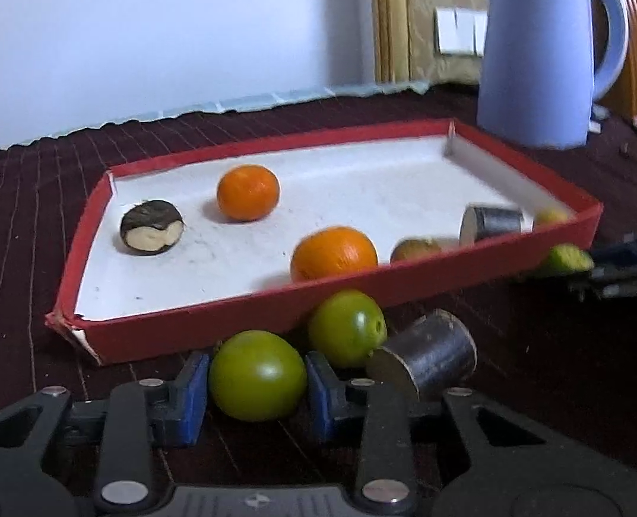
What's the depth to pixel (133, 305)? 0.227 metres
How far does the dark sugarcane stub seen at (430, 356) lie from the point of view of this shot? 0.162 metres
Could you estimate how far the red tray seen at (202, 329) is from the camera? 0.188 metres
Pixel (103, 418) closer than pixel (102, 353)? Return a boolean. true
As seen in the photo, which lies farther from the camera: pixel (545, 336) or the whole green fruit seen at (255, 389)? pixel (545, 336)
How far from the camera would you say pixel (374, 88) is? 0.718 metres
